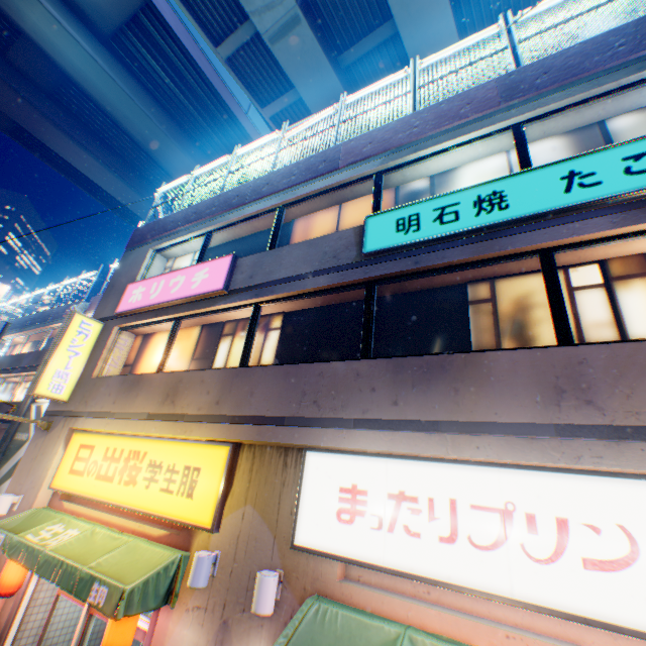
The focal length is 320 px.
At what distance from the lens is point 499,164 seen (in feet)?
21.4

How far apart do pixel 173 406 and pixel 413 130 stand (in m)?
8.07

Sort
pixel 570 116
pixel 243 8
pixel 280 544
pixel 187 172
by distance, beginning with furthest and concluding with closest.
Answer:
pixel 187 172 → pixel 243 8 → pixel 570 116 → pixel 280 544

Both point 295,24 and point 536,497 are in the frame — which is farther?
point 295,24

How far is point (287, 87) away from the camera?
60.2 feet

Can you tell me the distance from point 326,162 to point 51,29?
65.8 feet

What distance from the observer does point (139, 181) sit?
87.7 feet

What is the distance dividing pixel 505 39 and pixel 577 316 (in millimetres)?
6967

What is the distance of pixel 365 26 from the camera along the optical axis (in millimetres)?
15438

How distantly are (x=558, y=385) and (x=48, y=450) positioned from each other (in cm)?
1139

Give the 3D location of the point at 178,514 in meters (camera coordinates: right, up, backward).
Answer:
(-2.60, -3.43, -5.80)

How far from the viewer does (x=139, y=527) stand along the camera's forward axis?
6.29 m

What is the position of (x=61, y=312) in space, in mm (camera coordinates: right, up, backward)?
(-16130, 653, -19891)

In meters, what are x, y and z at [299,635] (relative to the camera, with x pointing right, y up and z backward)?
(-0.27, -3.55, -3.67)

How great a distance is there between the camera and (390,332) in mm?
6016

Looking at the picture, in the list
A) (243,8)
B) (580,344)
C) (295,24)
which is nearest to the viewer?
(580,344)

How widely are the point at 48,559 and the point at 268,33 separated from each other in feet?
65.4

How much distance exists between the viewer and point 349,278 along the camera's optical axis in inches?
244

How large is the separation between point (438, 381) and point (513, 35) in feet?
27.2

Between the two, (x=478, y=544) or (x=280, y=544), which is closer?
(x=478, y=544)

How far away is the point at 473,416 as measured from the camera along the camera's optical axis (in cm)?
414

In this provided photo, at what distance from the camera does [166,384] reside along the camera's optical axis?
7441mm

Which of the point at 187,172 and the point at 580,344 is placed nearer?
the point at 580,344
